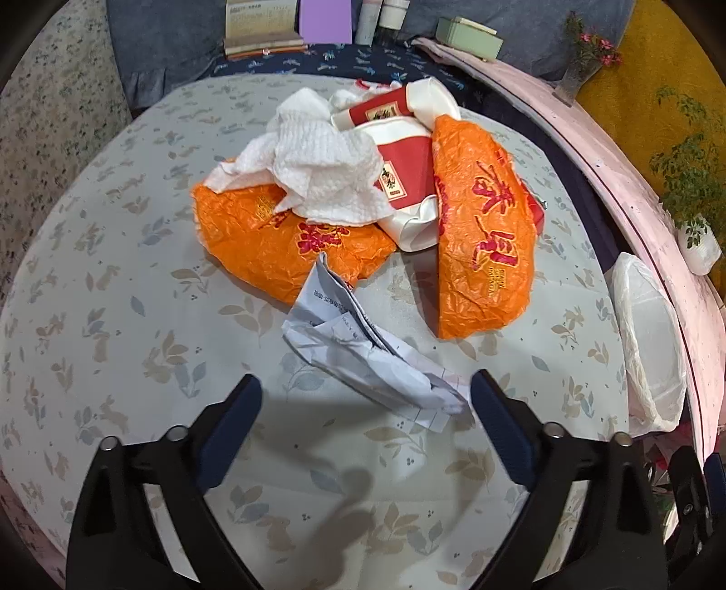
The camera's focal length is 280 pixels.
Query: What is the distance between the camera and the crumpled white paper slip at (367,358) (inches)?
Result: roughly 4.2 in
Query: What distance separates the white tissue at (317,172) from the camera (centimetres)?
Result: roughly 13.8 cm
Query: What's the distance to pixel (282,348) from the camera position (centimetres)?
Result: roughly 15.0 cm
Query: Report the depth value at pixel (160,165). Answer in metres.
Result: roughly 0.206 m
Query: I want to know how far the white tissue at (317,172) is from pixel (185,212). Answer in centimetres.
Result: roughly 12.6 cm
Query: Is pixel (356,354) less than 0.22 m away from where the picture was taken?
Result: yes
